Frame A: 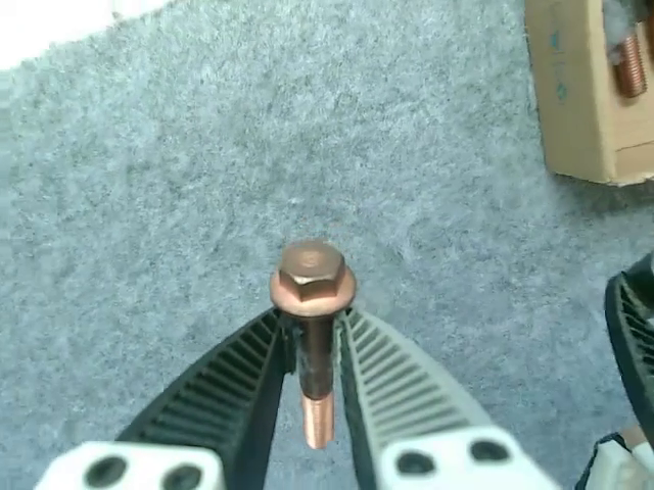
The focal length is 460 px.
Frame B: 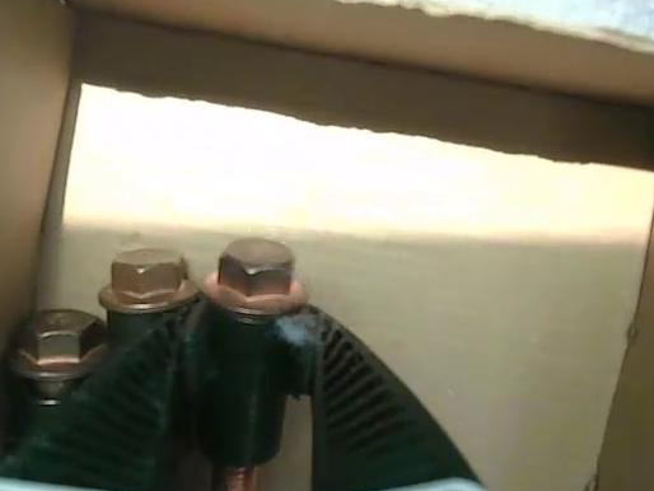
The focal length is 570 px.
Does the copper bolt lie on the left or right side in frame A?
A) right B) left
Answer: A)
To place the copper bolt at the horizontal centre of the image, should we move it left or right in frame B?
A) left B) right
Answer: B)
